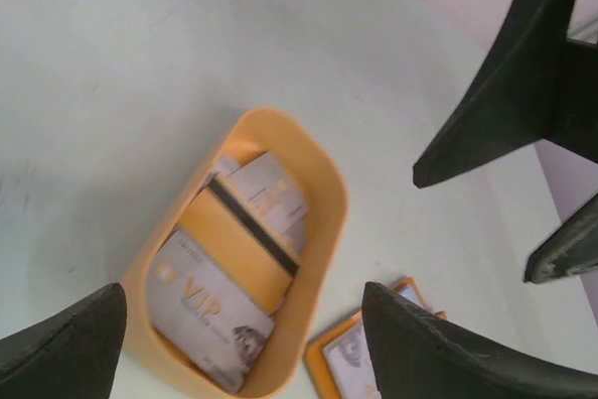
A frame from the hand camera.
<question>If you swept your gaze across the photo from one side edge to the other, which edge, right or left, should you start from to reach the credit cards at column 207, row 303 as early as possible?</question>
<answer>left</answer>
<question>Trimming the picture strip by strip from its top, does the orange black-striped card at column 242, row 239 survive longer than the credit cards at column 207, row 303?</question>
<answer>no</answer>
